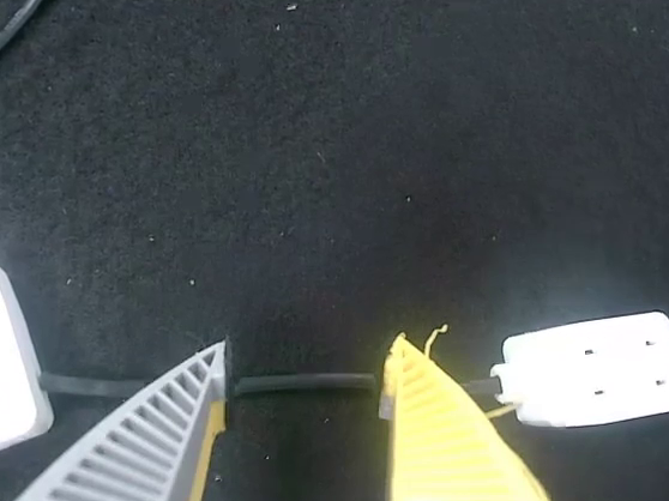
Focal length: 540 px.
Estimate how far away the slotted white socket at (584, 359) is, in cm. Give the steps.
Physical span ≈ 3.1 cm
Edges: (578, 323), (596, 424)
Span in pixels = sqrt((596 - 578)^2 + (424 - 323)^2) = 103 px
Distance = focal length * physical span / span in pixels = 540 * 3.1 / 103 = 16.3 cm
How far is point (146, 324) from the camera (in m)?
0.17
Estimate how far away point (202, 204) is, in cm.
18.3
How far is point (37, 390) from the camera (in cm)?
14.8
